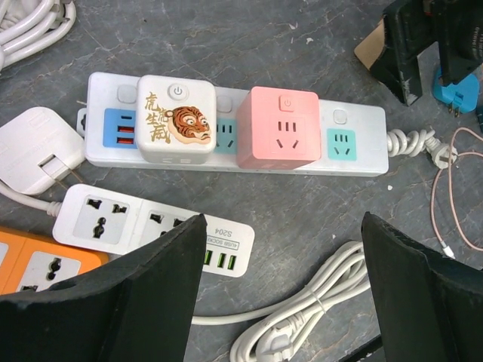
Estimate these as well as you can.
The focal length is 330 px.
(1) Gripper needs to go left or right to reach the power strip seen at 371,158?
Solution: right
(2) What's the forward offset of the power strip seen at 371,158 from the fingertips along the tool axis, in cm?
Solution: 16.9
